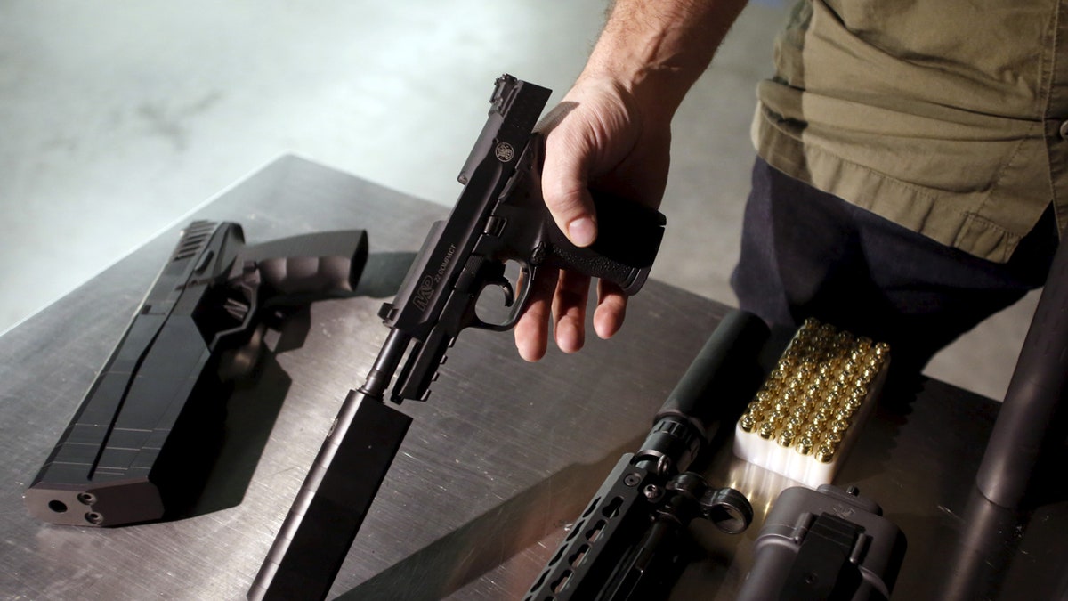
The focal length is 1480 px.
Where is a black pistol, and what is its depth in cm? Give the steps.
Location: (178, 372)
Opposite edges: (57, 523), (310, 234)
Span in the image = √((310 − 57)² + (523 − 234)²) = 384 px
Real span ≈ 25.0 cm
Distance = focal length × real span ÷ span in the image = 1480 × 25.0 ÷ 384 = 96.4 cm
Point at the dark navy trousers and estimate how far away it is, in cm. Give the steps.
Location: (871, 272)
Opposite edges: (743, 246), (1041, 285)
Span in the image = √((1041 − 743)² + (285 − 246)²) = 301 px
Real span ≈ 22.2 cm
Distance = focal length × real span ÷ span in the image = 1480 × 22.2 ÷ 301 = 109.2 cm
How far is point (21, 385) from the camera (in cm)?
98.3
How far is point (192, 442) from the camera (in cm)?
93.6
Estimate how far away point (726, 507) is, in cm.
86.5
